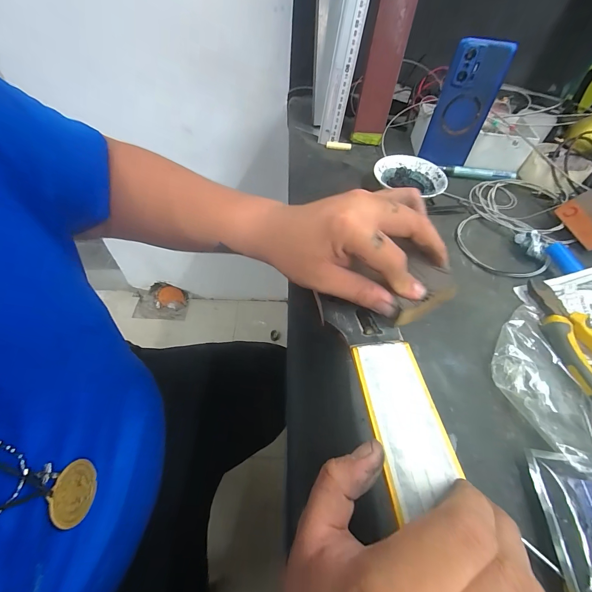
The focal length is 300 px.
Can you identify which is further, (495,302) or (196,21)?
(196,21)

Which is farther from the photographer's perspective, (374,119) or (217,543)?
(217,543)

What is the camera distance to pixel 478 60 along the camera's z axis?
1.304ft

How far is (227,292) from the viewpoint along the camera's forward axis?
1174 millimetres

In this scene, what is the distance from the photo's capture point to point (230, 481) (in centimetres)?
87.7

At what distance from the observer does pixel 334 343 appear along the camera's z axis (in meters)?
0.290

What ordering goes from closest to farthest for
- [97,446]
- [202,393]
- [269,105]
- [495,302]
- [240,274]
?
[97,446]
[495,302]
[202,393]
[269,105]
[240,274]

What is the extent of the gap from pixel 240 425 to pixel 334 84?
1.936 ft

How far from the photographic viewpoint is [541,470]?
227 millimetres

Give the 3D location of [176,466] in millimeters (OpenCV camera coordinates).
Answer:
(-186, 265, 459)

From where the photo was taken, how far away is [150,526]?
393mm

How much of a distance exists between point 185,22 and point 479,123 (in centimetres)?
59.0

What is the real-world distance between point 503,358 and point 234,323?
98.6 cm

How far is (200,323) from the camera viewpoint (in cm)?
116.0

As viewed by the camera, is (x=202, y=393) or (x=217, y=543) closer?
(x=202, y=393)

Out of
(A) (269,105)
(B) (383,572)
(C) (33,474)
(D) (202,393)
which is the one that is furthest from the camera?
(A) (269,105)

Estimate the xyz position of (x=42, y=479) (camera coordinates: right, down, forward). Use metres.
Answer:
(-0.175, 0.127, 0.204)

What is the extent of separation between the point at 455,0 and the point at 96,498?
980 mm

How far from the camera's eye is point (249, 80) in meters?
0.660

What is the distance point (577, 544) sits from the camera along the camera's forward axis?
198 mm

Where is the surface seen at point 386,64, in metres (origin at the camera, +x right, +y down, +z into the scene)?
(0.143, -0.364, 0.465)

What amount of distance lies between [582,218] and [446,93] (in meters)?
0.250

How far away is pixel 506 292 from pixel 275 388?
0.405 m
